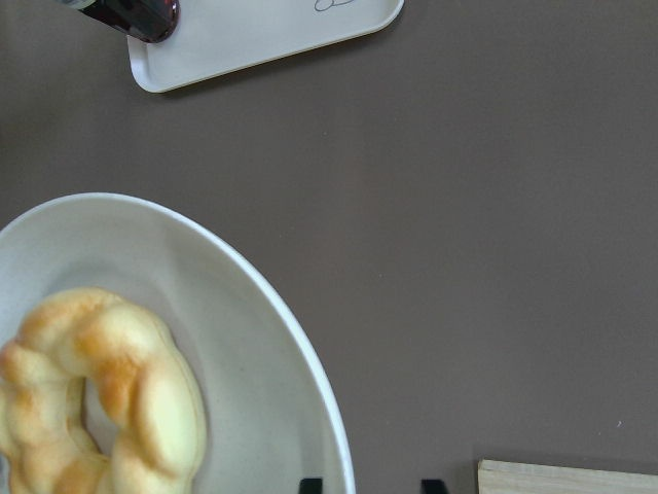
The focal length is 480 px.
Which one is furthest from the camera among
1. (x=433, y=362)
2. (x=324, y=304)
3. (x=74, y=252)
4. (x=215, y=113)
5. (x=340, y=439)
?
(x=215, y=113)

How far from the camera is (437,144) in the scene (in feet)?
1.38

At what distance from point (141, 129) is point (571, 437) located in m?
0.53

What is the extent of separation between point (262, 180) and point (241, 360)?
33.3cm

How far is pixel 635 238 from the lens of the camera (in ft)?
1.21

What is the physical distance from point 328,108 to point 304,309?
0.20m

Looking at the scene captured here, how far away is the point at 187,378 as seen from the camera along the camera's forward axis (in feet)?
0.58

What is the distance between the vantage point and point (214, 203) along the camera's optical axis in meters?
0.51

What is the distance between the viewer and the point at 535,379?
1.320 ft

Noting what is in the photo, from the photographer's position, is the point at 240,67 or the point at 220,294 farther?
the point at 240,67

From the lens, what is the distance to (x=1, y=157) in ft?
2.05

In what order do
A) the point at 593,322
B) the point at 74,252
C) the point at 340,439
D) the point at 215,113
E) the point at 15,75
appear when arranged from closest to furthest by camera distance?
the point at 340,439
the point at 74,252
the point at 593,322
the point at 215,113
the point at 15,75

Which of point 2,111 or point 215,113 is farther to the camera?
point 2,111

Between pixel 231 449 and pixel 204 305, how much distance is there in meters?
0.06

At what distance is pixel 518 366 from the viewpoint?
1.334ft

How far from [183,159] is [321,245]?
18.7 cm

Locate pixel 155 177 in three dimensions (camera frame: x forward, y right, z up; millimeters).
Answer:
(535, -196, 76)

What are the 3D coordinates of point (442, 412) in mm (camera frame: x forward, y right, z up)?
(433, 102, -152)

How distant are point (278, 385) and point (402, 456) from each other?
33.1 cm

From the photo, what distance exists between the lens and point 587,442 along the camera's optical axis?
15.37 inches

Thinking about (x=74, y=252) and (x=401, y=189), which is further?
(x=401, y=189)

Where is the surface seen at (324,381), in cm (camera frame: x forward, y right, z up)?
(15.9, -0.2, -4.5)

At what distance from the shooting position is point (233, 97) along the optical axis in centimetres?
49.2
